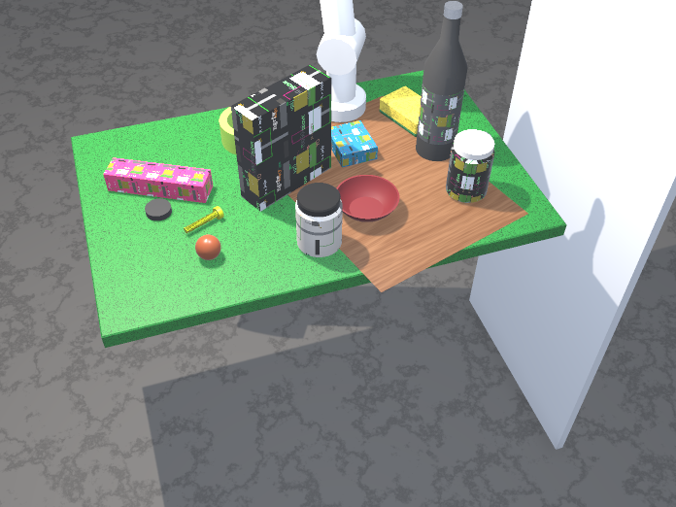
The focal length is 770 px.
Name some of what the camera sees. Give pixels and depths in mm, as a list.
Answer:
- box [158,180]: 1368 mm
- jar [319,219]: 1228 mm
- ball [208,247]: 1261 mm

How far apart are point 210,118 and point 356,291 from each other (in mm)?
988

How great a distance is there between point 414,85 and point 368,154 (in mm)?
271

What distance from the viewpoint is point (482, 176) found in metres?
1.343

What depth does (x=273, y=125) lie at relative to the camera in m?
1.270

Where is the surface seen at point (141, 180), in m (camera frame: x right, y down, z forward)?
(-0.352, -0.131, 1.372)

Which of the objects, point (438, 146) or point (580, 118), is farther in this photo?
point (580, 118)

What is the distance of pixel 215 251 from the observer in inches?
49.88

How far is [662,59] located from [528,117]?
0.487m

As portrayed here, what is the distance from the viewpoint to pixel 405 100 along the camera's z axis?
60.96 inches

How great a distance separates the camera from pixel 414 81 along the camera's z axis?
1654 millimetres

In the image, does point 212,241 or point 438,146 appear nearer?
point 212,241

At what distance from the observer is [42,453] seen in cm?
201.4

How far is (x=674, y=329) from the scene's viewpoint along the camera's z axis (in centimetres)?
231.6

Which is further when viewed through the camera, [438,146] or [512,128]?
[512,128]

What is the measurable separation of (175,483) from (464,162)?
117.0cm

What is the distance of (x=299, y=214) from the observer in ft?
4.065

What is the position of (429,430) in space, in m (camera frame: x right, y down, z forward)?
(0.248, 0.479, 2.072)
